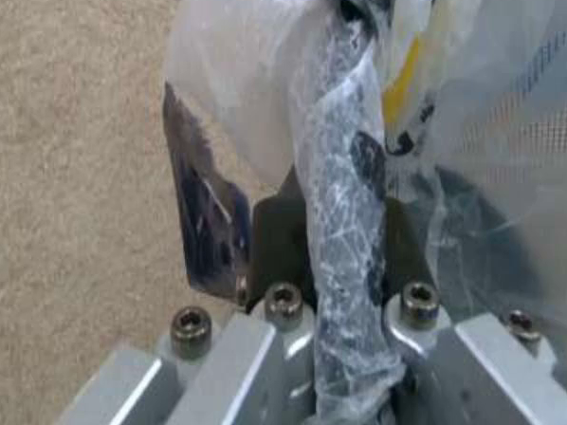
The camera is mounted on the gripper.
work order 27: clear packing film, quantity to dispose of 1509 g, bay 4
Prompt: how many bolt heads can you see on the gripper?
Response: there are four bolt heads in view.

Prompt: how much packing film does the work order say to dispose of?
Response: it says to dispose of 1509 g of packing film.

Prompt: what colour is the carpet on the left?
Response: the carpet is beige.

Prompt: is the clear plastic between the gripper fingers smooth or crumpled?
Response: crumpled

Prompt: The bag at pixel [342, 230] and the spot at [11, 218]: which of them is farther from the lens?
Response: The spot at [11, 218]

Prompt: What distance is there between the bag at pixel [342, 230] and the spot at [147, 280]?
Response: Around 223 millimetres

